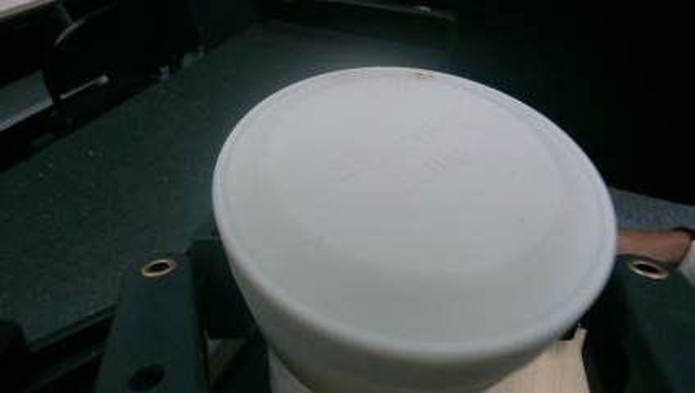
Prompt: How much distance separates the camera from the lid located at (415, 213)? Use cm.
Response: Looks like 7.2 cm.

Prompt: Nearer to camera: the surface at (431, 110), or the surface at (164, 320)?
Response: The closer one is the surface at (164, 320).

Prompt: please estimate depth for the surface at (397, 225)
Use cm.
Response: Around 7.0 cm.

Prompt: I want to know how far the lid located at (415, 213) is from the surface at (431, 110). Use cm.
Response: I'd say 3.5 cm.

